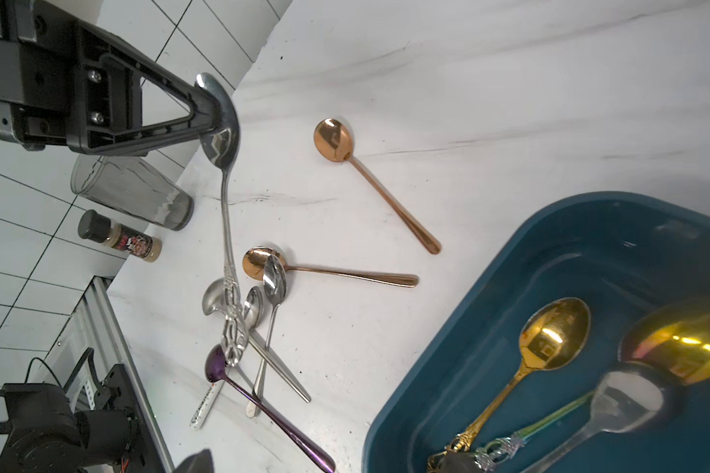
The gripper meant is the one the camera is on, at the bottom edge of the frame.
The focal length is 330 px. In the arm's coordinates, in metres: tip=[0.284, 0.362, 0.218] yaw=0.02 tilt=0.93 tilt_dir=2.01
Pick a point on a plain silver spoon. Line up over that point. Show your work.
Plain silver spoon: at (275, 274)
Going straight down, the gripper lands at: (446, 439)
Error right in the picture ≈ -0.166 m
Error up in the picture ≈ 0.155 m
Picture right, in the arm's axes = (cos(yaw), sin(yaw)) = (cos(0.02), sin(0.02)) = (1.000, 0.020)
Picture up, in the arm's axes = (-sin(yaw), cos(yaw)) = (-0.020, 1.000)
Move = error right × picture right + error up × picture up = -0.166 × (1.000, 0.020) + 0.155 × (-0.020, 1.000) = (-0.169, 0.152) m
Target = tip + move = (0.284, 0.362) + (-0.169, 0.152) = (0.115, 0.514) m
Distance to move = √((-0.169)² + 0.152²) = 0.227 m
Lined up to begin with (within 0.02 m)? 0.227 ≥ 0.02, so no
